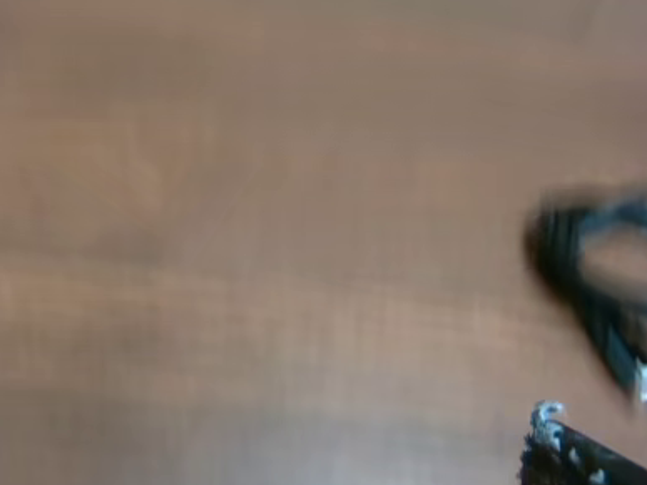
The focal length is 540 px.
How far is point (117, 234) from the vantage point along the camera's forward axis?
0.287 meters

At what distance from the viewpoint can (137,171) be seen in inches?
12.94

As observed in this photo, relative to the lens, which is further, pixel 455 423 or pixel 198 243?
pixel 198 243

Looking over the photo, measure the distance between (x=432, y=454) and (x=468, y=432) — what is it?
21mm

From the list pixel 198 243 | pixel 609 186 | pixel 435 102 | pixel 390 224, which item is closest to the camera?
pixel 198 243

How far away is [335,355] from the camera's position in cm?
25.6

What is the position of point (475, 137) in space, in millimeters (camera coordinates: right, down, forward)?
(112, -78, 418)

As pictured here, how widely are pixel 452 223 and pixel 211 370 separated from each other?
0.177 metres

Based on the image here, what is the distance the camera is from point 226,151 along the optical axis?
1.173 ft

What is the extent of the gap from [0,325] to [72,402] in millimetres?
56

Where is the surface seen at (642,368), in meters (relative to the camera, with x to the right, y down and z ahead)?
(0.155, 0.062, 0.281)

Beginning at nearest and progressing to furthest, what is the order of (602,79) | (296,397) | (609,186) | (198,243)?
(296,397) → (198,243) → (609,186) → (602,79)

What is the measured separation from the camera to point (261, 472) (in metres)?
0.211

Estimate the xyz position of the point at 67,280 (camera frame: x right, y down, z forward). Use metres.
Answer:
(-0.128, 0.019, 0.260)

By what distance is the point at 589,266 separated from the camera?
33.0 centimetres

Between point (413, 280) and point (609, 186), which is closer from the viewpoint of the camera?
point (413, 280)

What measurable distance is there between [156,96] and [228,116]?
0.058 meters

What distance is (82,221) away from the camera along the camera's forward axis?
0.290 metres

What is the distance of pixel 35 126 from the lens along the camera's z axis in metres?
0.346

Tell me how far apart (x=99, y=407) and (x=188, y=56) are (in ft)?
1.059

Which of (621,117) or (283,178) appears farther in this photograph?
(621,117)

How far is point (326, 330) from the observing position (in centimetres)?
26.6

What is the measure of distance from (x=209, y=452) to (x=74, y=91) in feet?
0.965
